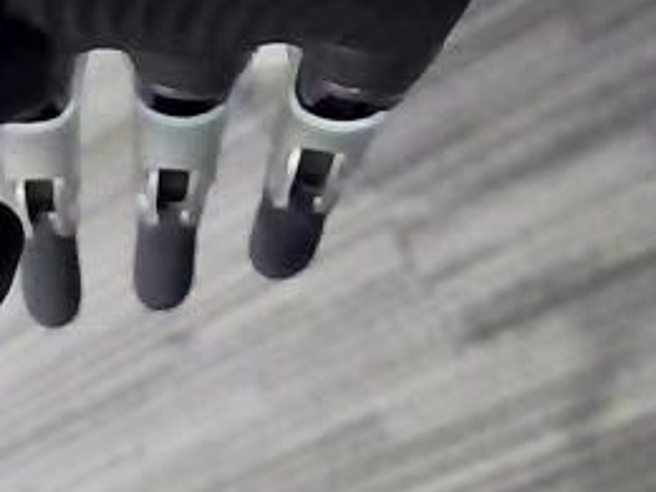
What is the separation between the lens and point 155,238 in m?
0.173

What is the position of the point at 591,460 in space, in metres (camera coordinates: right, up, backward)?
(0.174, -0.146, -0.549)

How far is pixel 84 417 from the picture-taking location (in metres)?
0.672

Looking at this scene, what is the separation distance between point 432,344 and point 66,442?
0.343 metres

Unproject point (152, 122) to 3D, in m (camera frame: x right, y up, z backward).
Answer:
(-0.032, 0.023, -0.140)

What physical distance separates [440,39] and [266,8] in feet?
0.096

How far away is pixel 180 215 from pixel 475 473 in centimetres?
45.1

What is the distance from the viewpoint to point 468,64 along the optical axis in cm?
68.2

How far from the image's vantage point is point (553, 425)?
562mm

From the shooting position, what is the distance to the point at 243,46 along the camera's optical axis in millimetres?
90

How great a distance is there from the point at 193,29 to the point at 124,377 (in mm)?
631

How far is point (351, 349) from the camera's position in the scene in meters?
0.619

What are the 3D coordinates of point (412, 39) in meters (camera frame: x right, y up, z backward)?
(0.009, 0.024, -0.099)

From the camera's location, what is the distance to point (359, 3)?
0.288ft

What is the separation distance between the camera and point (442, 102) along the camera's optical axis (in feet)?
2.216

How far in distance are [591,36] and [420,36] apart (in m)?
0.607

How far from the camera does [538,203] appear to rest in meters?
0.625
